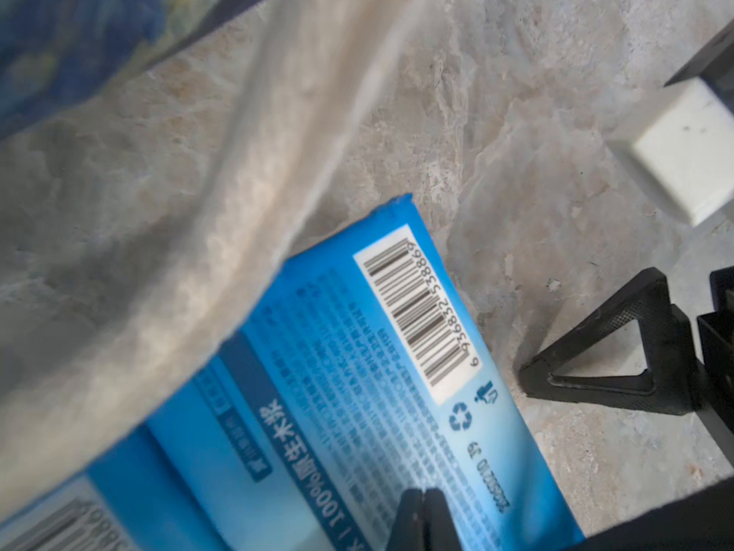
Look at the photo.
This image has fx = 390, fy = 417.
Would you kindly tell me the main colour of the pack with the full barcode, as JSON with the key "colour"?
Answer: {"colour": "blue"}
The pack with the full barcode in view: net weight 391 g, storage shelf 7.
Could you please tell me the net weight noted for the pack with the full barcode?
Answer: The net weight noted for the pack is 391 g.
I need to know: is the blue pack near (x=357, y=381) nearer the camera than the spot at (x=43, y=134) is? True or false?
Answer: true
Can you tell how far the spot at (x=411, y=542) is from the camera? In inches, please. Roughly is fine. Digits only.
Answer: 3
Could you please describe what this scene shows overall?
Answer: Printed packs with barcodes and Chinese text lie on a mottled, stone-like surface. A thick, pale cord or strap runs across the left side, close to the camera and out of focus. Black gripper parts and a pale block are visible towards the right, with a patterned item in the top left corner.
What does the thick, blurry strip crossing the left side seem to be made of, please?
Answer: Woven or braided fabric
